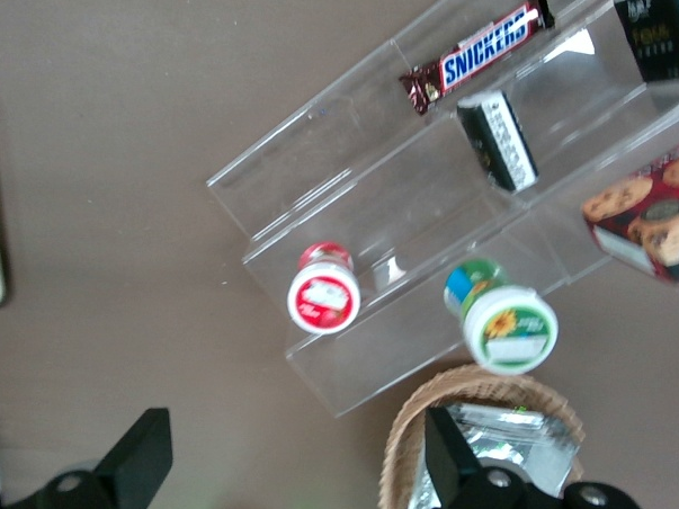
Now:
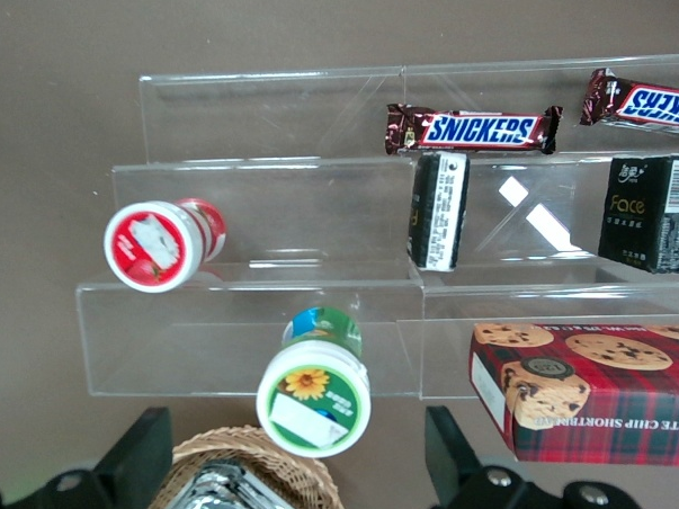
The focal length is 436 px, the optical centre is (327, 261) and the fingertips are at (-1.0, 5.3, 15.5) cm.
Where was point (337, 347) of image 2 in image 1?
[502, 288]
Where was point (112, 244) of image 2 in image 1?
[299, 315]
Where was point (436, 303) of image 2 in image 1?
[542, 209]
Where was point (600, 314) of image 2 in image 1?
out of view
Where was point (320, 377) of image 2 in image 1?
[508, 316]
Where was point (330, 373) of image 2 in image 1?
[513, 309]
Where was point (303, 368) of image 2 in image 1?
[493, 317]
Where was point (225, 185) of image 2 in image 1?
[326, 221]
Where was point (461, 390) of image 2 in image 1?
[595, 258]
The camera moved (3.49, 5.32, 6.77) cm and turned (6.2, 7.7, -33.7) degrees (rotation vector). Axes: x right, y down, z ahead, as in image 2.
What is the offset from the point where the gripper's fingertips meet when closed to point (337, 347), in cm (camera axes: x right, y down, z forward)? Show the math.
In image 1: (502, 288)
Lens distortion: small
With the camera's turn undone = (502, 288) rotated by (-6.2, -7.7, 33.7) degrees = (387, 407)
Parallax in y = 407 - 347 = 60 px
Pixels from centre = 407 - 261 = 146 px
Depth = (focal length × move down - pixels from centre × move ahead) / parallax = (436 × 5.32 - 146 × 6.77) / 60 = (2319.52 - 988.42) / 60 = 1331.1 / 60 = 22.2 cm
Right of the camera = (x - centre x) × depth / focal length = (337 - 327) × 22.2 / 436 = 0.5 cm
Down from the camera = (y - centre y) × depth / focal length = (347 - 261) × 22.2 / 436 = 4.4 cm
From the fingertips = (right, down, depth) - fingertips = (0.5, 4.4, 22.2) - (-1.0, 5.3, 15.5) = (1.5, -0.9, 6.7) cm
Is that point where the fingertips would close? no
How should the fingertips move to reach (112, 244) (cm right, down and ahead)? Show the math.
In image 1: (299, 315)
Lens distortion: small
With the camera's turn undone = (299, 315) rotated by (-6.2, -7.7, 33.7) degrees = (201, 320)
Parallax in x = 201 - 112 = 89 px
Pixels from centre = 201 - 327 = -126 px
Depth = (focal length × move right - pixels from centre × move ahead) / parallax = (436 × 3.49 - (-126) × 6.77) / 89 = (1521.64 - (-853.02)) / 89 = 2374.66 / 89 = 26.7 cm
Right of the camera ≈ -13.3 cm
Down from the camera ≈ -1.0 cm
From the fingertips = (right, down, depth) - fingertips = (-13.3, -1.0, 26.7) - (-1.0, 5.3, 15.5) = (-12.3, -6.3, 11.2) cm
Is that point where the fingertips would close? no
